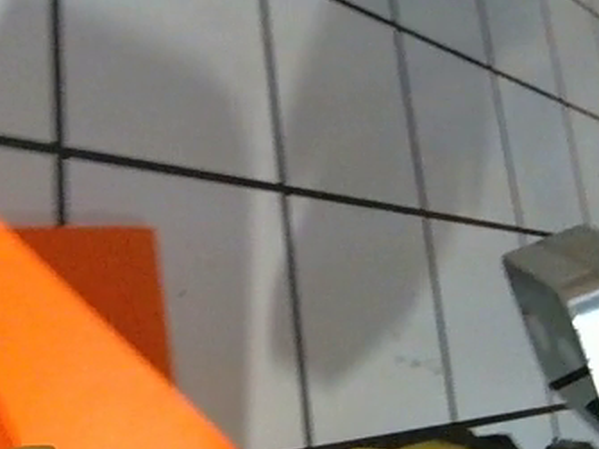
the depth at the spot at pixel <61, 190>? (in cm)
20.6 cm, roughly.
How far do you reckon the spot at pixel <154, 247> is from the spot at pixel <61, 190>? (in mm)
Straight line: 37 mm.
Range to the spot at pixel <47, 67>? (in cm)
21.1 cm or so.
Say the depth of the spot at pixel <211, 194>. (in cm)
25.2 cm.
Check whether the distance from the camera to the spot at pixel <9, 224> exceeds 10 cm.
Yes
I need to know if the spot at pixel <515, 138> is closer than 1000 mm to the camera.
Yes
